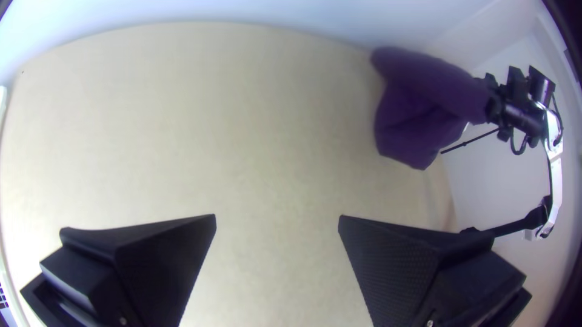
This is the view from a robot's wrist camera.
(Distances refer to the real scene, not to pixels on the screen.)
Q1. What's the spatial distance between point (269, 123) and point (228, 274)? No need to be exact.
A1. Approx. 9 in.

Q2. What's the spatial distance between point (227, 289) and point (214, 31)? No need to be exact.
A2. Approx. 17 in.

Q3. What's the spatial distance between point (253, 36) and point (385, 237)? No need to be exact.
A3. Approx. 17 in.

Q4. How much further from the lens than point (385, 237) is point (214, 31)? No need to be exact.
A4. Approx. 10 in.

